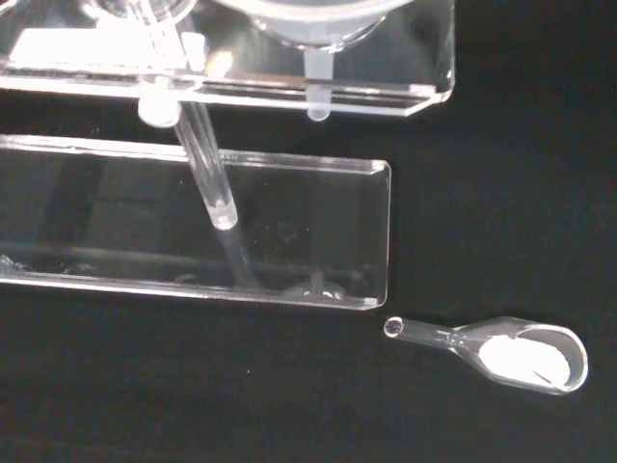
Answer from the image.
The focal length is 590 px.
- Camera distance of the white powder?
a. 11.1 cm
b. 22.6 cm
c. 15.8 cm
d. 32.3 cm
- d. 32.3 cm
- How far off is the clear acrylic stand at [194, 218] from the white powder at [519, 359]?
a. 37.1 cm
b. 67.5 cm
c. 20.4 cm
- c. 20.4 cm
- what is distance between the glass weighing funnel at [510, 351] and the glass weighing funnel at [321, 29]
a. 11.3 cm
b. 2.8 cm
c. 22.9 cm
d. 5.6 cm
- c. 22.9 cm
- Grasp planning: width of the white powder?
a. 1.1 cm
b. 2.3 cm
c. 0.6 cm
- b. 2.3 cm
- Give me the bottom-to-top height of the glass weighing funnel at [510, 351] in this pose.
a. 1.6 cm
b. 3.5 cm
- a. 1.6 cm
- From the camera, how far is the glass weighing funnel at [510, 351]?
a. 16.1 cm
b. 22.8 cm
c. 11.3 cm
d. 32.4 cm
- d. 32.4 cm
